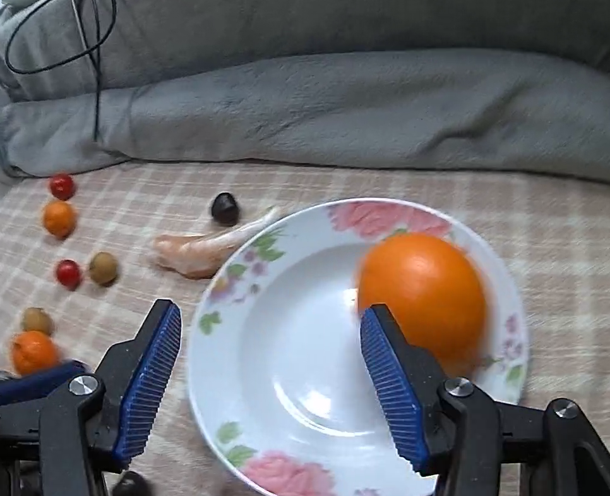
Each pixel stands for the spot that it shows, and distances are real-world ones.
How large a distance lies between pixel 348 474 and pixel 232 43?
0.326 meters

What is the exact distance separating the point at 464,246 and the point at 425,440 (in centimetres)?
15.9

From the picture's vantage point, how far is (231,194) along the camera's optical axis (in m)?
0.296

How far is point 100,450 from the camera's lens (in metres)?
0.061

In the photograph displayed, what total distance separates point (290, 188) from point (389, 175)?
0.260 ft

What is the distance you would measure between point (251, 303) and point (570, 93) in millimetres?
265

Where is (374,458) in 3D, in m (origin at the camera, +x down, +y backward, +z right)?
(0.101, -0.166, 0.035)

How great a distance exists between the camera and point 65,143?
1.274 ft

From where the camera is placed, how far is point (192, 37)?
301 mm

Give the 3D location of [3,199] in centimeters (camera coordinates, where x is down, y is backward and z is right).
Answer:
(-5.9, -42.3, -42.1)

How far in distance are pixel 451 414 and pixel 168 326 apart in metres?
0.078

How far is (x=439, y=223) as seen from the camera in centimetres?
21.8

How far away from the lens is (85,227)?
1.113ft

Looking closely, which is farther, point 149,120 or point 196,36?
point 149,120

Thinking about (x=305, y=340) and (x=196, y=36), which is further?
(x=196, y=36)

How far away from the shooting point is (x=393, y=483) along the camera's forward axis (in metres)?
0.148

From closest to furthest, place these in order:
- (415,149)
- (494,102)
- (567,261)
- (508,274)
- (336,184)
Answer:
(508,274)
(567,261)
(494,102)
(415,149)
(336,184)

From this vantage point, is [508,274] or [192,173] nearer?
[508,274]

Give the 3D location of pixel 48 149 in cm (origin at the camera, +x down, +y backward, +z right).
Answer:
(-11.9, -40.1, -32.2)

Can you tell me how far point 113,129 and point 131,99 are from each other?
40 millimetres

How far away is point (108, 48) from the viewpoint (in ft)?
1.071

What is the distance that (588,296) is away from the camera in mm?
197

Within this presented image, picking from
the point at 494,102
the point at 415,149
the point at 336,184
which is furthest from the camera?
the point at 336,184
